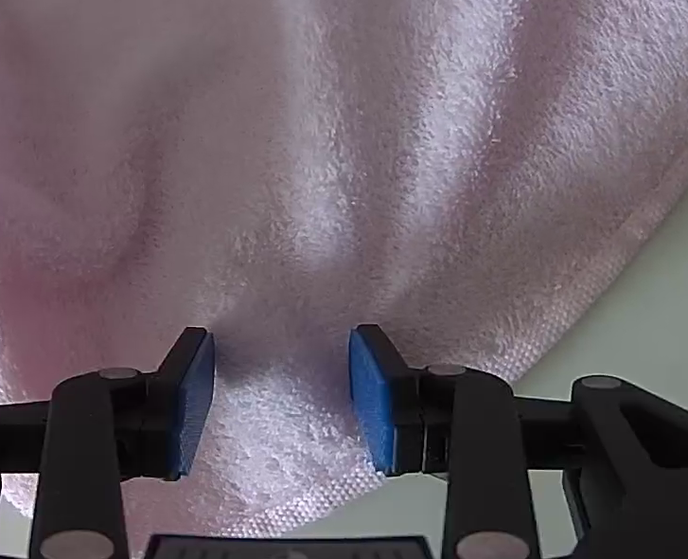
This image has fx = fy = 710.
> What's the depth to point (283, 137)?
roughly 164mm
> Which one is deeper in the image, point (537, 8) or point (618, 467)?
point (537, 8)
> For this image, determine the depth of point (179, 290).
roughly 167mm
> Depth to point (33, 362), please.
roughly 157mm
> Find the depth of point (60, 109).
roughly 176mm
